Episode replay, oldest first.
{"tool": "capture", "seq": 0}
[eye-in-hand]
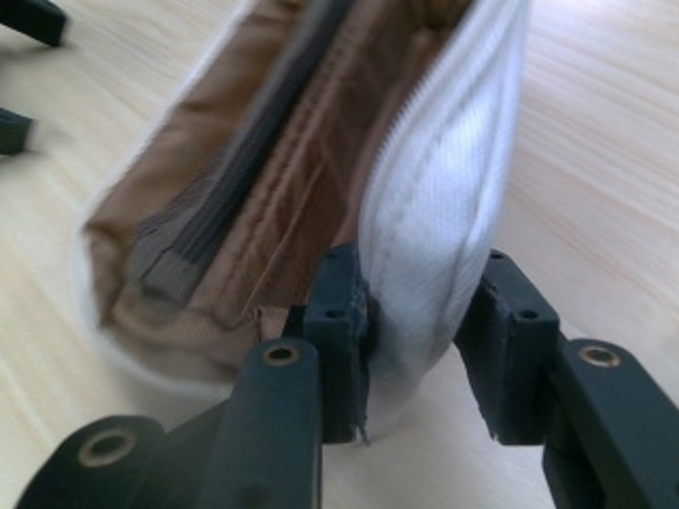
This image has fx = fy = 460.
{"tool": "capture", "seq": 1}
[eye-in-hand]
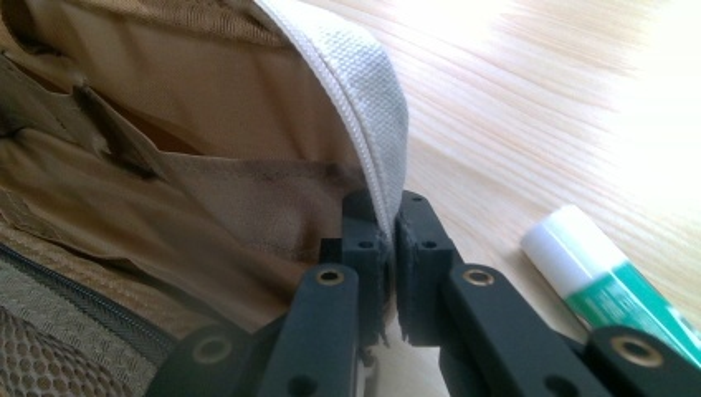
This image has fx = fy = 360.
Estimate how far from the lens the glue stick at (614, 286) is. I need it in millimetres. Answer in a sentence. In this image, the depth of the glue stick at (614, 286) is roughly 119mm.
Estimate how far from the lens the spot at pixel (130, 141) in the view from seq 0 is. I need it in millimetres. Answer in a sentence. Judging by eye, the spot at pixel (130, 141) in the view from seq 0 is 243mm from the camera.
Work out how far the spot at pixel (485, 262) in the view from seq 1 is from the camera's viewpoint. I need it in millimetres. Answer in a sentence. Looking through the camera, the spot at pixel (485, 262) in the view from seq 1 is about 150mm away.
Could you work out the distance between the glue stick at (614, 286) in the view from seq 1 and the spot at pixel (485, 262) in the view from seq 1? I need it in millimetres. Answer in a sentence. Measured point to point, the glue stick at (614, 286) in the view from seq 1 and the spot at pixel (485, 262) in the view from seq 1 are 44mm apart.
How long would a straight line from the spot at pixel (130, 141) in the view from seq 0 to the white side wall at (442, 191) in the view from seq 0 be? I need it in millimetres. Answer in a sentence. The distance separating the spot at pixel (130, 141) in the view from seq 0 and the white side wall at (442, 191) in the view from seq 0 is roughly 211mm.
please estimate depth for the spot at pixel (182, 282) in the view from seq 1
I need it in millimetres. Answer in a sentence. In camera coordinates, the spot at pixel (182, 282) in the view from seq 1 has a depth of 140mm.
